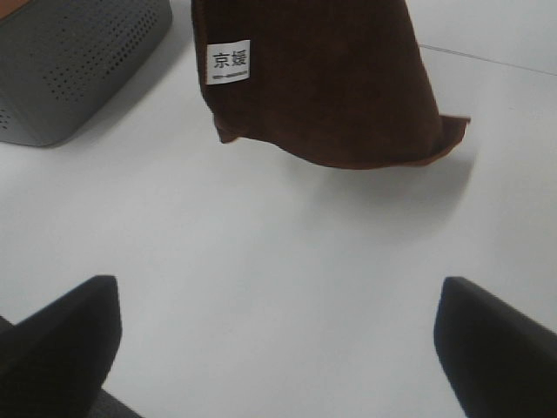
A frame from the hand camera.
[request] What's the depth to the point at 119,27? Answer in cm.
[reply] about 53.7 cm
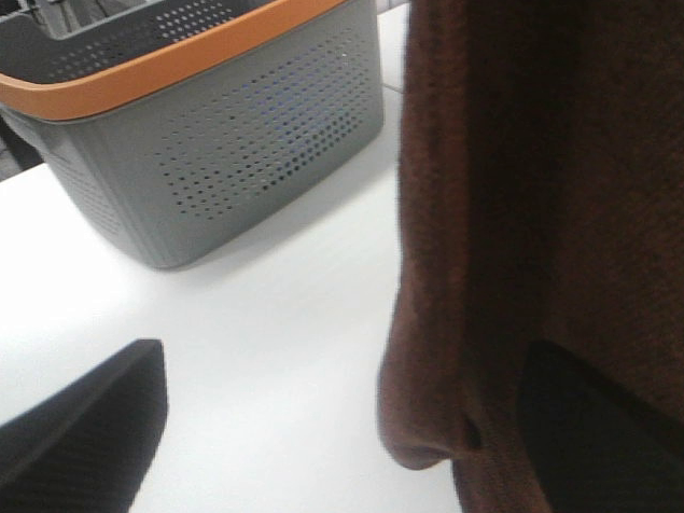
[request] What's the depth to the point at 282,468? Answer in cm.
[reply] about 29.4 cm
